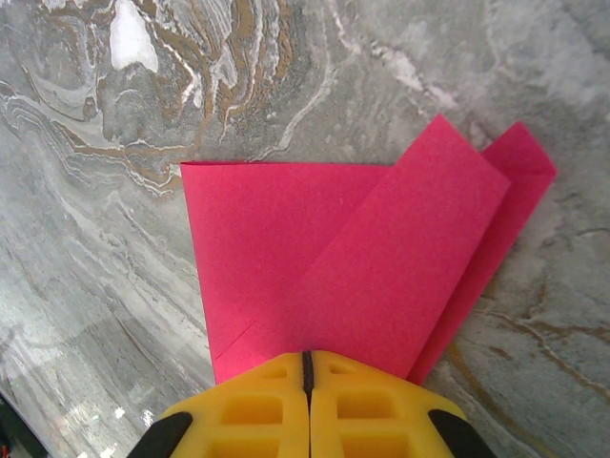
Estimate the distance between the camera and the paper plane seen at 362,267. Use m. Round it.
0.07 metres.
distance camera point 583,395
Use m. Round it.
0.06 metres.
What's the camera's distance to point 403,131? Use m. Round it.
0.06 metres.
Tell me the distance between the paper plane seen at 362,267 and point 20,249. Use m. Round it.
0.21 metres.
